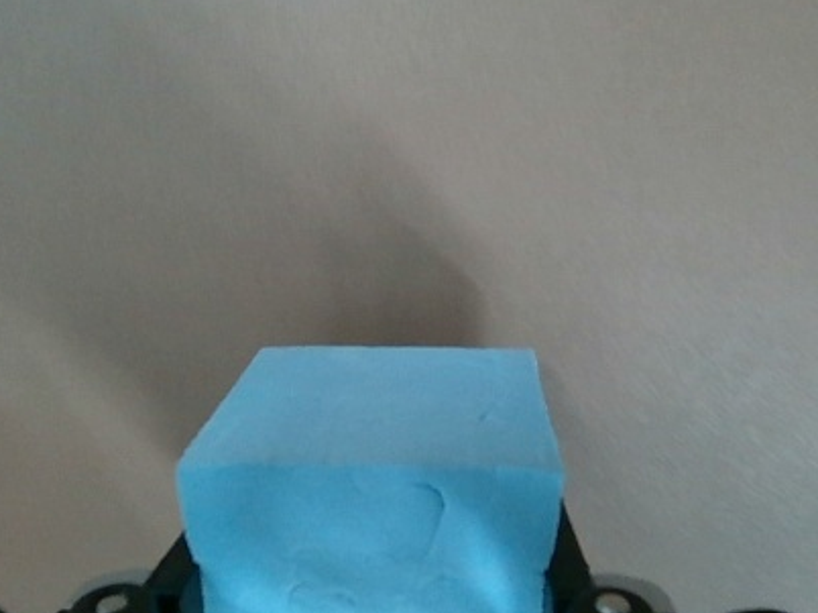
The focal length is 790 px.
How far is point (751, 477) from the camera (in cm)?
20.7
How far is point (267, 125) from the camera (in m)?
0.192
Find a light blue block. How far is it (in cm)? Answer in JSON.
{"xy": [371, 491], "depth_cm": 12.1}
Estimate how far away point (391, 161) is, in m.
0.193
